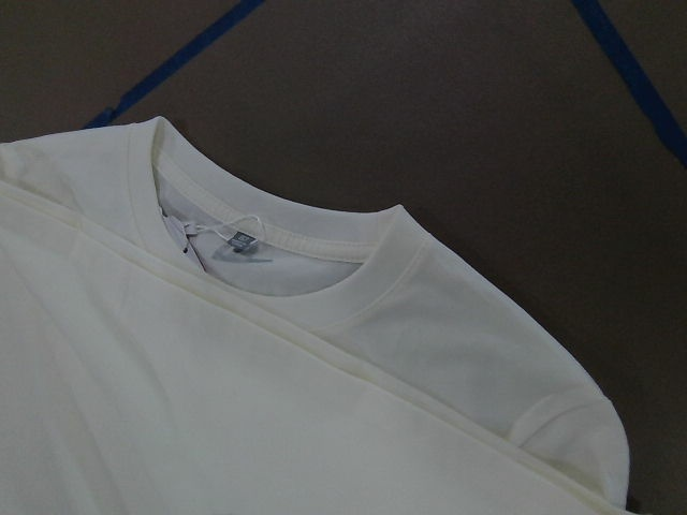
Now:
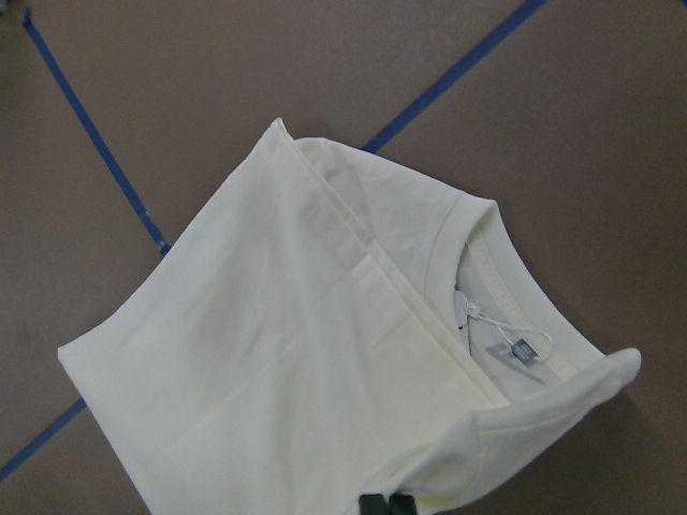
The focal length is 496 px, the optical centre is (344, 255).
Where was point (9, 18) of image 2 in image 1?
out of view
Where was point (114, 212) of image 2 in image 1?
out of view
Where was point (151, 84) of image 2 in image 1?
out of view
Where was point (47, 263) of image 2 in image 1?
out of view
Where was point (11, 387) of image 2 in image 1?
out of view
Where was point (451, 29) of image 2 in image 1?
out of view
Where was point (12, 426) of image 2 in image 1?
out of view
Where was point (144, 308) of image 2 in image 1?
out of view
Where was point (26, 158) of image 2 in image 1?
out of view
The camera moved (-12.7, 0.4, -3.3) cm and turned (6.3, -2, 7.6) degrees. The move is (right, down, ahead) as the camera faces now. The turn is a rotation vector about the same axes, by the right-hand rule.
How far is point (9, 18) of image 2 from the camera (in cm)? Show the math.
Same point in image 1: out of view, so can't triangulate
Estimated depth ~ 50.4 cm
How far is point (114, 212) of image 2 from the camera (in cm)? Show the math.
Same point in image 1: out of view, so can't triangulate
Estimated depth ~ 44.2 cm
